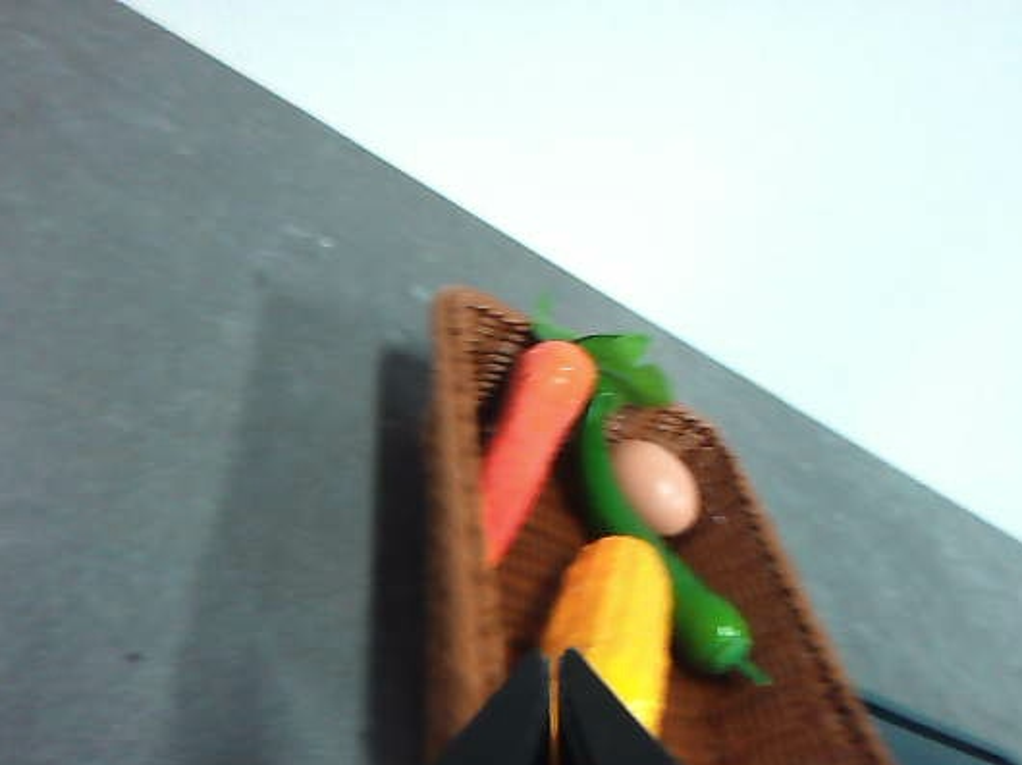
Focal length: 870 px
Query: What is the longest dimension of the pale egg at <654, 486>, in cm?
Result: 5.7 cm
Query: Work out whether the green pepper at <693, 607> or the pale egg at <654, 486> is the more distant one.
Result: the pale egg
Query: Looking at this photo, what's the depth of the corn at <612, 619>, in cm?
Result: 30.9 cm
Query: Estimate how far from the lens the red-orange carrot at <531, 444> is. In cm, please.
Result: 38.5 cm
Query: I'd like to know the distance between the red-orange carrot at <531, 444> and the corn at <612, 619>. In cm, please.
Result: 10.4 cm
